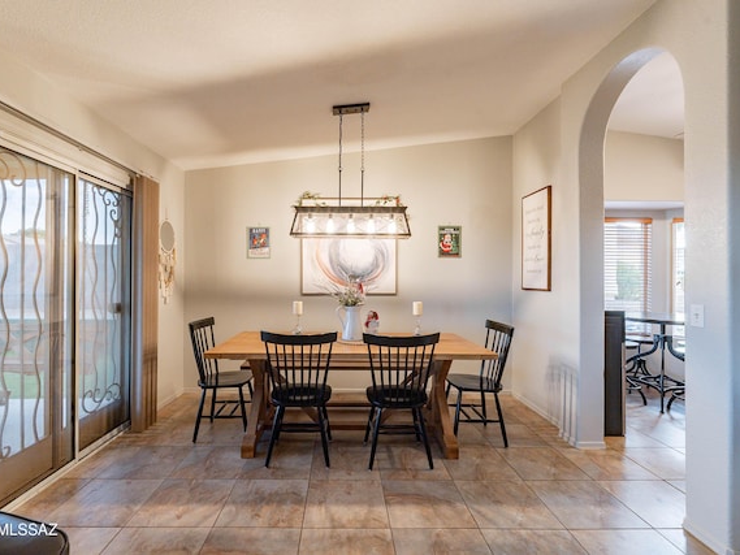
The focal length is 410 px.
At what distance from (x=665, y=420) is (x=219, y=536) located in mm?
3940

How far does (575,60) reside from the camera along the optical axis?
2.94 metres

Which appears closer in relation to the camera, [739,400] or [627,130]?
[739,400]

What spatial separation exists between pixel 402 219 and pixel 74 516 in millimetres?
3434

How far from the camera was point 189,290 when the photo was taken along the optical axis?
448 cm

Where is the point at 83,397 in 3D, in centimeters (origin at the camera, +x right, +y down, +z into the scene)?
(-209, 88, 292)

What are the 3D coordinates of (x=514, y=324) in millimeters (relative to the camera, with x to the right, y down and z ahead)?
(1569, 510, 4470)

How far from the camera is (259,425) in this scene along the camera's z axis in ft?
10.2

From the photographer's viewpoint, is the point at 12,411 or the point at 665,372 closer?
the point at 12,411

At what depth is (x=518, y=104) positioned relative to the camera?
12.0ft

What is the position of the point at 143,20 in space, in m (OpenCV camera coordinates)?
(-1.11, -1.26, 1.96)

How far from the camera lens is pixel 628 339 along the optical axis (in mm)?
4409

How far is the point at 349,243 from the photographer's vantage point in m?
4.48

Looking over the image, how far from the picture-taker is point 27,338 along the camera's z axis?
236 centimetres

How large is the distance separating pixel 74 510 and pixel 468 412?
314 centimetres

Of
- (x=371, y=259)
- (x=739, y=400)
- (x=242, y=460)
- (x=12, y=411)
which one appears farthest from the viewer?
(x=371, y=259)

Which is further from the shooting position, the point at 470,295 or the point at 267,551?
the point at 470,295

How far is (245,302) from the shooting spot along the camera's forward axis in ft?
14.7

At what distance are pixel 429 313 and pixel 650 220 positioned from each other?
3207 mm

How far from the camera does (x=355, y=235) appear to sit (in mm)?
3430

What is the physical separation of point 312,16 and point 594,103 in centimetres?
211

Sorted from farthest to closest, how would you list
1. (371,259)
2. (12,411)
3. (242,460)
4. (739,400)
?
(371,259) > (242,460) > (12,411) > (739,400)

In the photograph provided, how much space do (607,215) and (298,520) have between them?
5059mm
